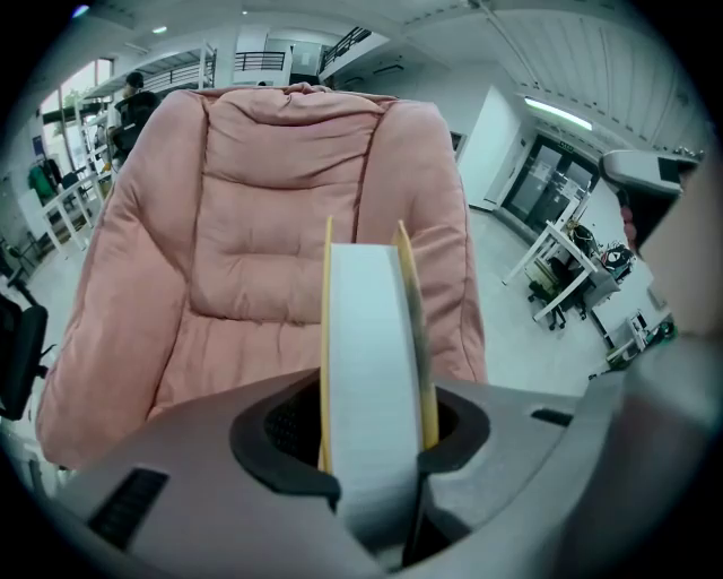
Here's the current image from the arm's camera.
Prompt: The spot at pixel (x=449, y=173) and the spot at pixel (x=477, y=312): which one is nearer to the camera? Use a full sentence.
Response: Of the spot at pixel (x=477, y=312) and the spot at pixel (x=449, y=173), the one nearer the lens is the spot at pixel (x=477, y=312).

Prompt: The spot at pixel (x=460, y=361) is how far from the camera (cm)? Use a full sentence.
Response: In this image, the depth of the spot at pixel (x=460, y=361) is roughly 16.0 cm.

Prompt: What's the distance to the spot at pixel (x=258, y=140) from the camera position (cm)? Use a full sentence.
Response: From the viewpoint of this photo, the spot at pixel (x=258, y=140) is 23.7 cm away.

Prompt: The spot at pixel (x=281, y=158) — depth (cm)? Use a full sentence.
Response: By my estimate, the spot at pixel (x=281, y=158) is 26.5 cm from the camera.

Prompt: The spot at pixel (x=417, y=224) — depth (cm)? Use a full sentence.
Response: The z-distance from the camera to the spot at pixel (x=417, y=224) is 24.4 cm.

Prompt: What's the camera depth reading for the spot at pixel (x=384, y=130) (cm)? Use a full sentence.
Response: The camera is separated from the spot at pixel (x=384, y=130) by 26.6 cm.

